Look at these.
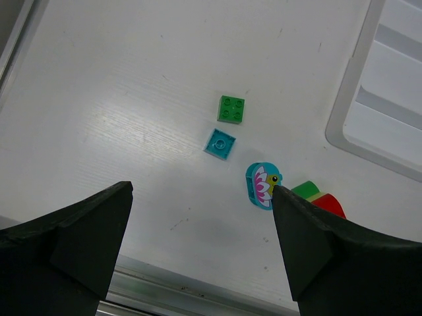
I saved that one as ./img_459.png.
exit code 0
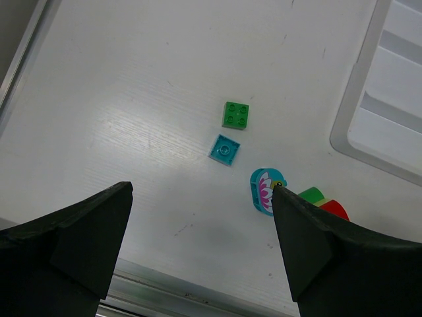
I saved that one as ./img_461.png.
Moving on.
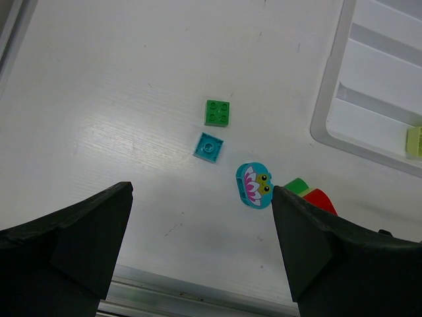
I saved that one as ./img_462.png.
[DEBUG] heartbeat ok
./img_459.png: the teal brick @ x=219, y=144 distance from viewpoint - 34.8 centimeters
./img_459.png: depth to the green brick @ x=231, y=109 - 34.6 centimeters
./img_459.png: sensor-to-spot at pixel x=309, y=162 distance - 37.7 centimeters
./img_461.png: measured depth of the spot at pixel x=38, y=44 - 34.0 centimeters
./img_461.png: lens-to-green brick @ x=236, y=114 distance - 34.8 centimeters
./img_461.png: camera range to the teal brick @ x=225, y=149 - 34.8 centimeters
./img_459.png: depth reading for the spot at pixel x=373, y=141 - 39.0 centimeters
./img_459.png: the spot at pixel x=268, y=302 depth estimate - 36.8 centimeters
